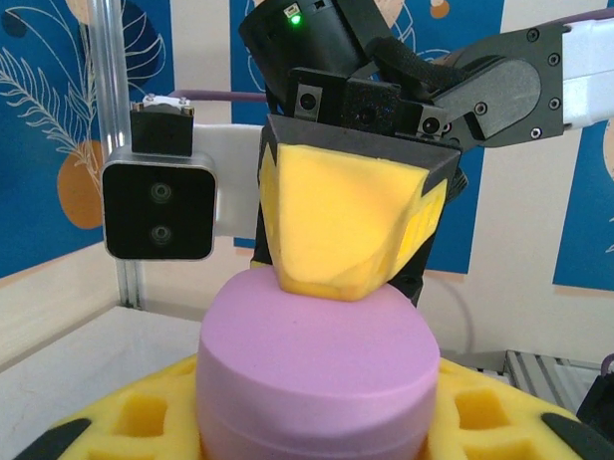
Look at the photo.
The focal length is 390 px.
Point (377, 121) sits 13.3 centimetres from the camera.
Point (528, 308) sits 62.4 centimetres from the camera.
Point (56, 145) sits 64.3 centimetres from the camera.
